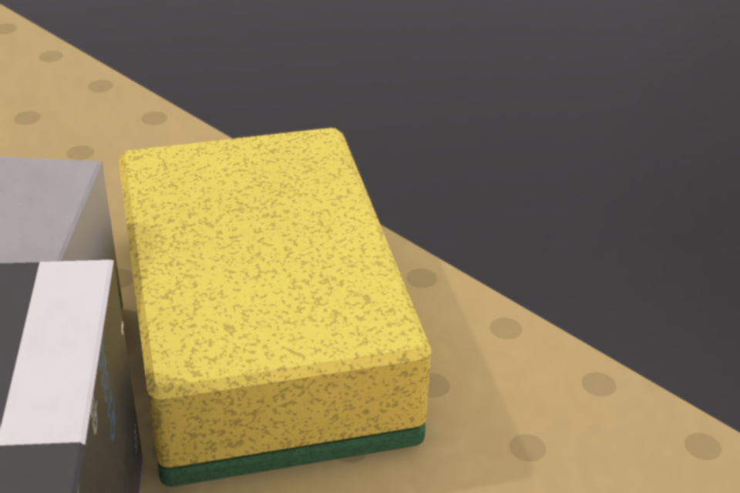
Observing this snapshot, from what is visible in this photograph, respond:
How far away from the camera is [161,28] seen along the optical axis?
2.443 m

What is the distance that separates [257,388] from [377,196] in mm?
1719

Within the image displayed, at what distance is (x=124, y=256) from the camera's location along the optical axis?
1.147ft

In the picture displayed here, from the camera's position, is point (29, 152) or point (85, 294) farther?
point (29, 152)

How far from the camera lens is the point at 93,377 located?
0.717 feet

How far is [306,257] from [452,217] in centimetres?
164.5

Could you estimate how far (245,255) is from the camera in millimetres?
298

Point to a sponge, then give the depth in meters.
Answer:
(268,307), 0.282 meters

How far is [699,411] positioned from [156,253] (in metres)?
0.148

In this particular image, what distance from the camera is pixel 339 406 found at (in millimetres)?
275

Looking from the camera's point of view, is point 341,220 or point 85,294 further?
point 341,220

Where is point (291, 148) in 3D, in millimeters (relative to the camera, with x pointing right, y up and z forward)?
(-23, 29, 339)

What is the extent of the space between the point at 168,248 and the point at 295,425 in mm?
60

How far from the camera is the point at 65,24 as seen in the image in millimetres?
2450

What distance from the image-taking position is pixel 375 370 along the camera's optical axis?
270 mm

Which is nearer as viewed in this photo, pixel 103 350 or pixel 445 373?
pixel 103 350

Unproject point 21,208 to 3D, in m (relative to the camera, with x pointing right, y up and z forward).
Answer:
(-0.085, 0.009, 0.282)

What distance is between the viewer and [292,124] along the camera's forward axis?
2155mm
